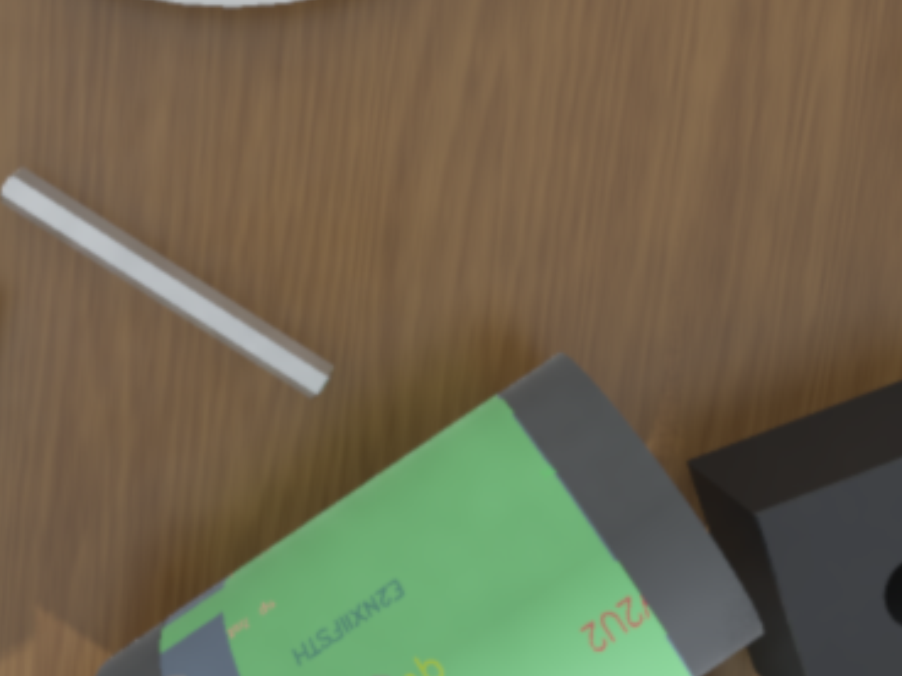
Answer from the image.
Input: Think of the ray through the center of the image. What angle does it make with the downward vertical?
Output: 12°
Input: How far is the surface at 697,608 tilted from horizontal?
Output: 14°
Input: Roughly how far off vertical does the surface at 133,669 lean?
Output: 11°
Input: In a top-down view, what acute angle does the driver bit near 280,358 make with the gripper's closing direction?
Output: 34°
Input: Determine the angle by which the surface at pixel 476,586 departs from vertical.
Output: 59°
